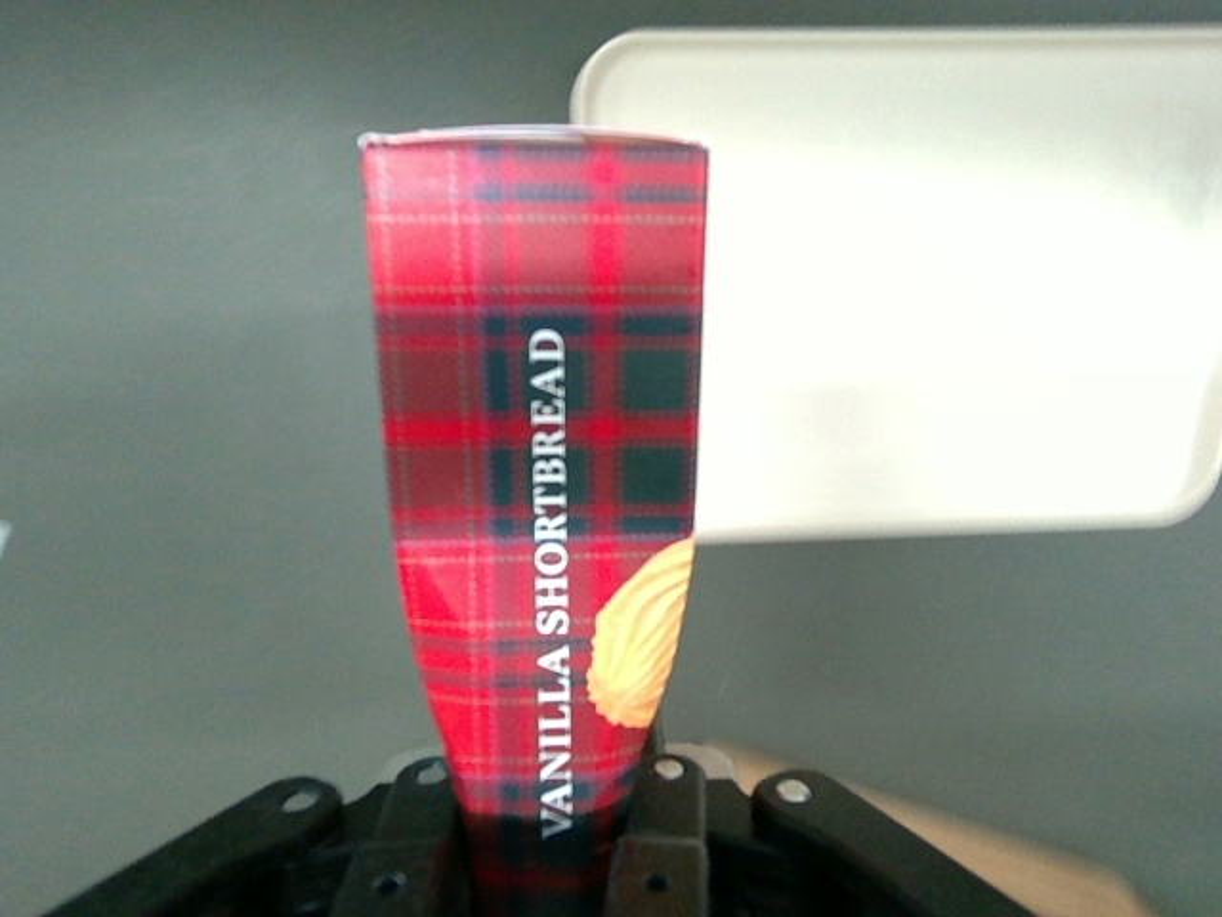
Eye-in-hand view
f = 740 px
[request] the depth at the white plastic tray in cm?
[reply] About 40.9 centimeters.
